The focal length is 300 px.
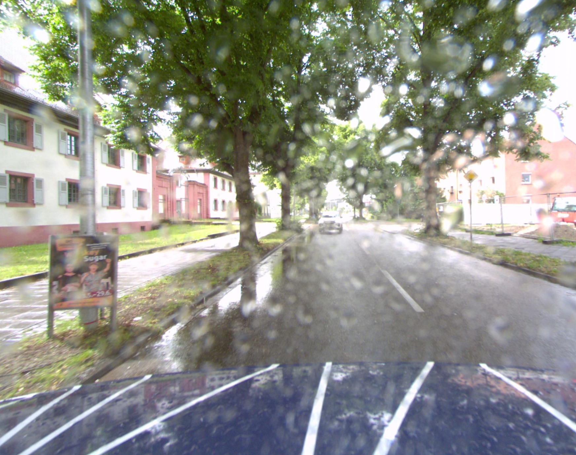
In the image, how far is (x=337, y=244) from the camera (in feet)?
47.2

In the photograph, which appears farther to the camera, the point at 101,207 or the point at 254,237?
the point at 101,207

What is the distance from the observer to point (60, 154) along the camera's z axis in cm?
1884

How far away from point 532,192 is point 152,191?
139ft

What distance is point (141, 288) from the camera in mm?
7014

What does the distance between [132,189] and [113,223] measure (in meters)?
3.33

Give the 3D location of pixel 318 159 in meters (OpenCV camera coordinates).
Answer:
(4.05, -8.60, 37.37)

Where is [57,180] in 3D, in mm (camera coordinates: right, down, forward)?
(-12688, -2694, 18756)

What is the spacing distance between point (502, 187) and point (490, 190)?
2374 millimetres

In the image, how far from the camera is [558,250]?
32.3 ft

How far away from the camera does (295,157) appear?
20.2 metres

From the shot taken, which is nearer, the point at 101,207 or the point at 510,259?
the point at 510,259

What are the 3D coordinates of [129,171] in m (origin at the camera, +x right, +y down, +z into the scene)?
(-11.85, -4.36, 24.75)

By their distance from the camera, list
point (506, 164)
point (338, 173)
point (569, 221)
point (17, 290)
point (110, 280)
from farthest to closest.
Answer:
point (338, 173) → point (506, 164) → point (569, 221) → point (17, 290) → point (110, 280)

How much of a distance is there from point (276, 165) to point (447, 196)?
145 feet

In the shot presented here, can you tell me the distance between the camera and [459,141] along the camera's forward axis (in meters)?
14.0

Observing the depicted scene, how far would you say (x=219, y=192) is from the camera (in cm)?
4326

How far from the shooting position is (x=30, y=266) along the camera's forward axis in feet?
30.3

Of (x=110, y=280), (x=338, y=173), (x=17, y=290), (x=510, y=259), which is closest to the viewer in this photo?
(x=110, y=280)

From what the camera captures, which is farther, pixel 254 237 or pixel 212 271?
pixel 254 237

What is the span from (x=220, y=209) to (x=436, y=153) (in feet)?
112

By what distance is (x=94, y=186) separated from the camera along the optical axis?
21.4m

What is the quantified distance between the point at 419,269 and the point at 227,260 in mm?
5867
